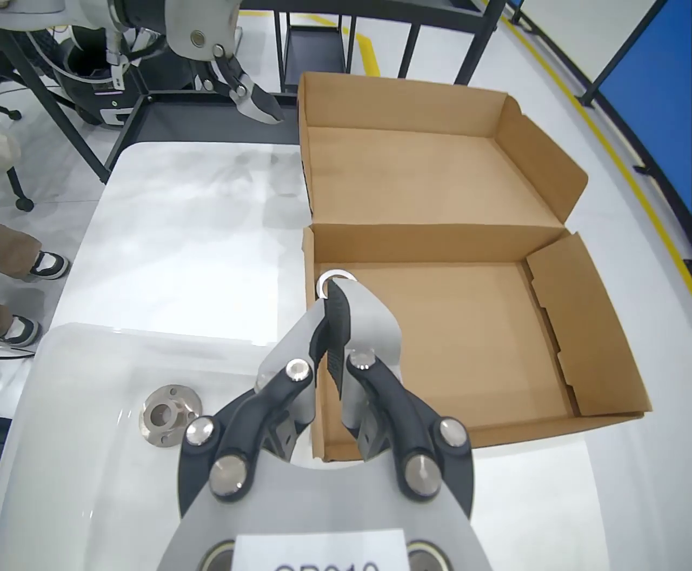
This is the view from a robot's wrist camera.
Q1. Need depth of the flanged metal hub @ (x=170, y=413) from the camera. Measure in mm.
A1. It's roughly 239 millimetres from the lens.

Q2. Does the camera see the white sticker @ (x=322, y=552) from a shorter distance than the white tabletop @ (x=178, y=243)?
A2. yes

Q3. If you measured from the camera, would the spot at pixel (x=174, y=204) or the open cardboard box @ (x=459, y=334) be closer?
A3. The open cardboard box @ (x=459, y=334).

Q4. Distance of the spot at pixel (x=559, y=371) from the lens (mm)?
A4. The depth is 292 millimetres.

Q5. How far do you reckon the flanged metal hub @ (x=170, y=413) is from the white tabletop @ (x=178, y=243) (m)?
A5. I get 0.200 metres.

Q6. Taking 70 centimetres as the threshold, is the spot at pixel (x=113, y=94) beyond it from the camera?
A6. yes

